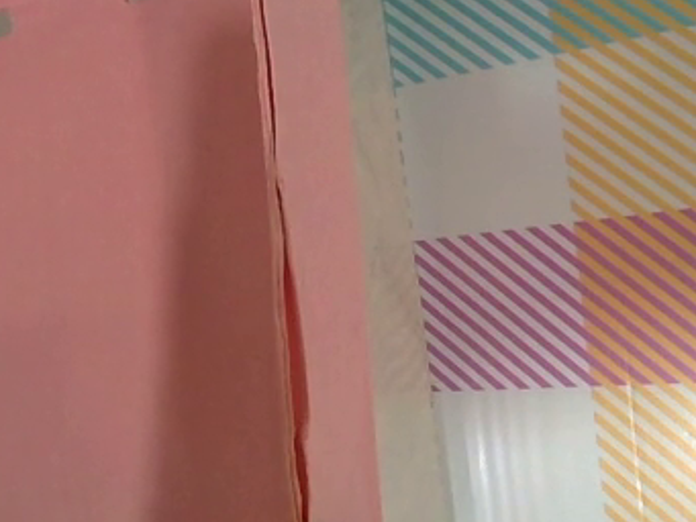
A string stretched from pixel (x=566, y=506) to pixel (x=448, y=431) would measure 7.4cm.
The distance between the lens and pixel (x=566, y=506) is 43.8cm.
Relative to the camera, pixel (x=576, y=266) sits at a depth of 42.6cm.
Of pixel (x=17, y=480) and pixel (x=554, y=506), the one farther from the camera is pixel (x=554, y=506).
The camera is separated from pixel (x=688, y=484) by 41.3cm.
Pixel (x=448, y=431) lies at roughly 45.9cm from the camera.
